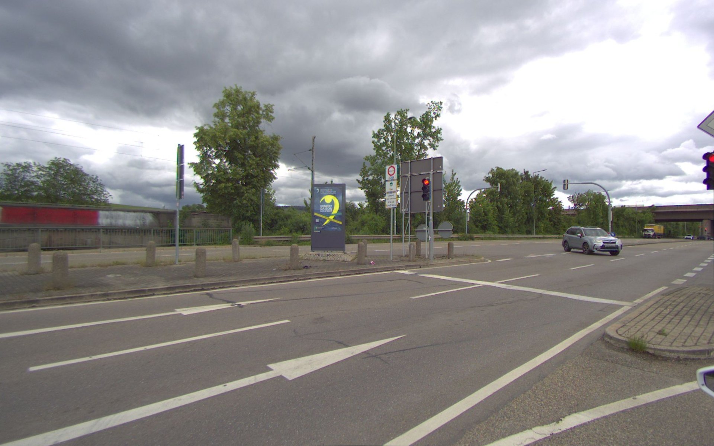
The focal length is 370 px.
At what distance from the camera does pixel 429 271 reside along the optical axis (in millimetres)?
11683

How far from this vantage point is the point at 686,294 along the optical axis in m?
7.46

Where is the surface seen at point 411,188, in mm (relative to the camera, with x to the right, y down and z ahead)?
(2399, -1661, 17158)

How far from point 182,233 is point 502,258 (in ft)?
72.3

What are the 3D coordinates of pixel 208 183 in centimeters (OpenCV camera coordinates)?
(-1027, -276, 2483)

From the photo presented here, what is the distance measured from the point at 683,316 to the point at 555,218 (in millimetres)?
74006

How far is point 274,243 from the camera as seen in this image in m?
23.9

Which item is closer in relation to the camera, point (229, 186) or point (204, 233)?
point (204, 233)

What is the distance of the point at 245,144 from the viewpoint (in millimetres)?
24877

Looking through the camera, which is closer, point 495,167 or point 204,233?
point 204,233

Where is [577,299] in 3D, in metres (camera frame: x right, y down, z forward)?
(4.60, 1.50, 7.73)

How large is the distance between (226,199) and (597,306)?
22.7 meters

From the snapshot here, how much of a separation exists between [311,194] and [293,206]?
18.0m

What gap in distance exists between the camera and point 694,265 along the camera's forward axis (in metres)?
15.6

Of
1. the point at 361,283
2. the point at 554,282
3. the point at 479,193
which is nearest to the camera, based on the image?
the point at 361,283

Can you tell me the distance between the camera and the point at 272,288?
840 cm

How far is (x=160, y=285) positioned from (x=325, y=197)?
7.98m

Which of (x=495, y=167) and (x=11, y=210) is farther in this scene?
(x=495, y=167)

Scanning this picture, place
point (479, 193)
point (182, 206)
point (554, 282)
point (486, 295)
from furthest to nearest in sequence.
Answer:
point (479, 193), point (182, 206), point (554, 282), point (486, 295)

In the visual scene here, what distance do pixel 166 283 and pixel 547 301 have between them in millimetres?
8022

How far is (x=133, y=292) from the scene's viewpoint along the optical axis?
7.33 m

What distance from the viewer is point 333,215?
14776 millimetres

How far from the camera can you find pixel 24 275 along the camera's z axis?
8768 millimetres
